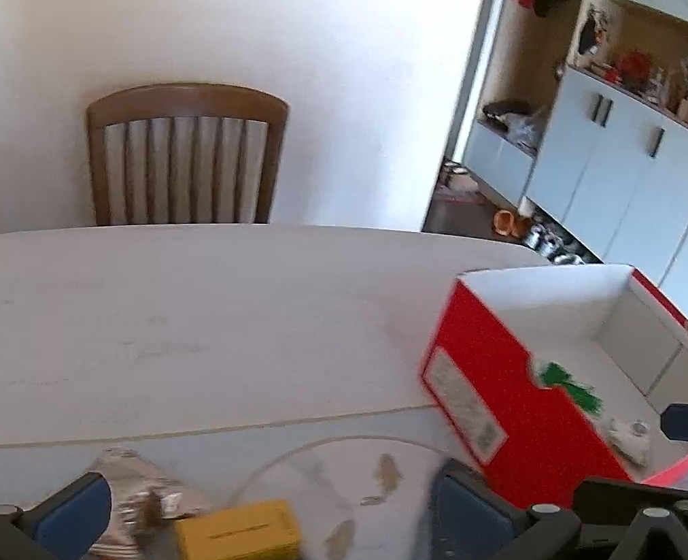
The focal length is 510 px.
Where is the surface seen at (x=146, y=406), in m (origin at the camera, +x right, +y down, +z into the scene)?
(-0.150, 0.094, 0.358)

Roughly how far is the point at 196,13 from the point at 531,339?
0.983 meters

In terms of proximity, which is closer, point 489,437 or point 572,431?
point 572,431

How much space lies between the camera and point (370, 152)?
1.395 meters

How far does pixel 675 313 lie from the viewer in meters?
0.470

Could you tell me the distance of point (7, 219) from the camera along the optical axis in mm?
1082

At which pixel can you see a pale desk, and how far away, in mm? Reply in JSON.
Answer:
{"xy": [144, 324], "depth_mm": 432}

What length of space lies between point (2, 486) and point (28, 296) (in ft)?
0.715

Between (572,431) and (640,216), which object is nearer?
(572,431)

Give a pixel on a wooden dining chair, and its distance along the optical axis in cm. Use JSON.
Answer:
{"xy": [185, 153], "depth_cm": 114.0}

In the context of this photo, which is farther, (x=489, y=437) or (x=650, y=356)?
(x=650, y=356)

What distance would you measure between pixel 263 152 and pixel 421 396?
89.3cm

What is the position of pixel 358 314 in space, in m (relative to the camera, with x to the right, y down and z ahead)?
(0.015, 0.035, 0.513)

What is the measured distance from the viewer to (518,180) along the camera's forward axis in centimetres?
282.0

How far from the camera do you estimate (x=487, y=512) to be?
104mm

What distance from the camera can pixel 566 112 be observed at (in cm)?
239.9

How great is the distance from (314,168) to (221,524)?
118.7 centimetres

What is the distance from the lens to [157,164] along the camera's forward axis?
3.673ft

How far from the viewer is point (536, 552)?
0.076m

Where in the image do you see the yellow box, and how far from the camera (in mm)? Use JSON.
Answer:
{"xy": [238, 538], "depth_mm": 256}
